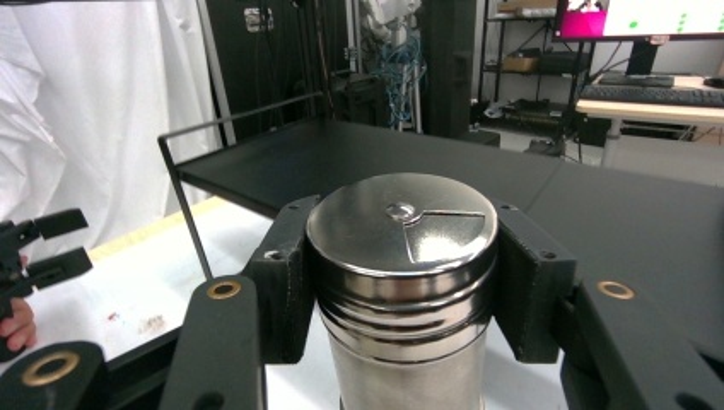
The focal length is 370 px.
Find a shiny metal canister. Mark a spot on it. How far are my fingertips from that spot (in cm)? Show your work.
Where the fingertips would meet: pixel (391, 225), depth ~ 11.2 cm
Shiny metal canister: pixel (403, 228), depth ~ 8.1 cm
Forward = object depth - fingertip depth = 8.1 - 11.2 = -3.1 cm
Right of the fingertips ~ 0.0 cm
Down from the fingertips ~ -0.1 cm
Distance = sqrt(forward**2 + right**2 + down**2) = sqrt((-3.1)**2 + 0.0**2 + (-0.1)**2) = 3.1 cm
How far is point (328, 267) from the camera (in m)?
0.07
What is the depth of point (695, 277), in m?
0.18
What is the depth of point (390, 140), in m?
0.40
